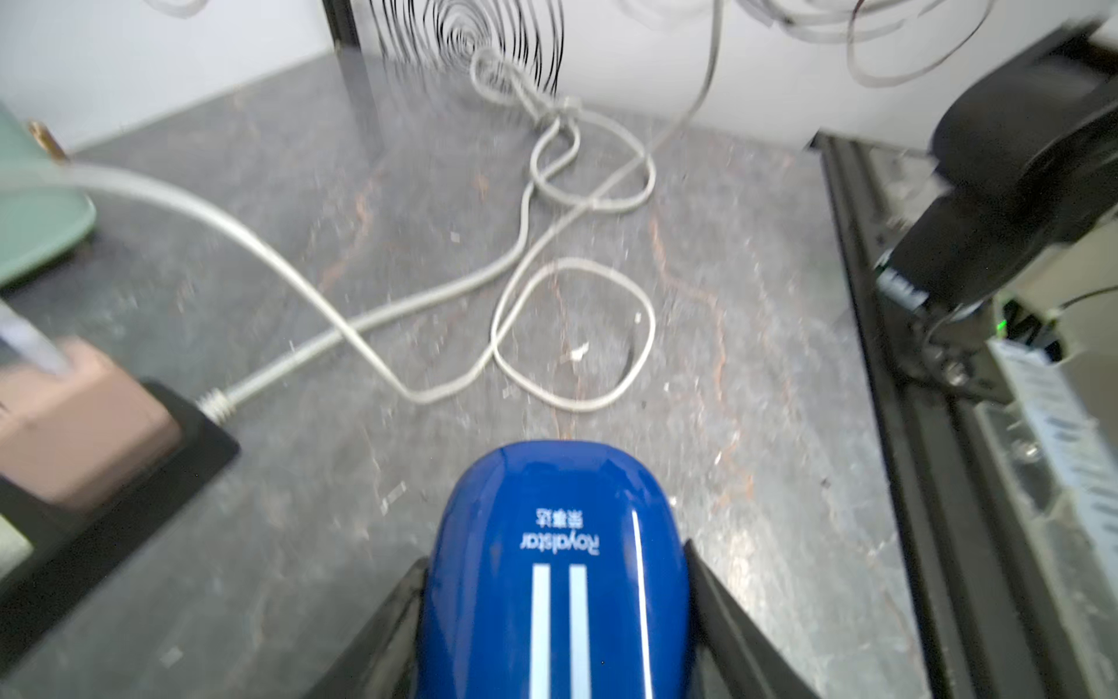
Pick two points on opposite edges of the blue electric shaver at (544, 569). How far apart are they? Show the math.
True size ~ 5.3 cm
Opposite edges: (428, 569), (686, 569)
Apparent size = 686 - 428 = 258 px
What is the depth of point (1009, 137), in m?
0.216
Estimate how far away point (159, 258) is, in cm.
28.6
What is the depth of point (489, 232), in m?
0.334
